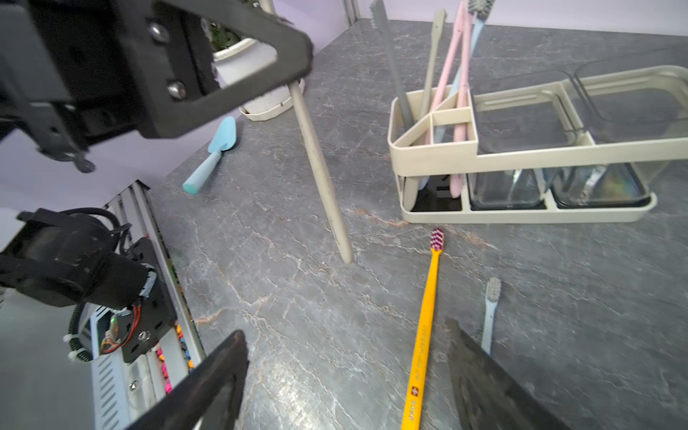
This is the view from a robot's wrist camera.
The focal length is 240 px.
[INFO] the light-blue toothbrush @ (489, 316) left-right relation to gripper: Right
[INFO] the light-blue toothbrush @ (489, 316) forward offset from fingertips along the approach axis: 0.093 m
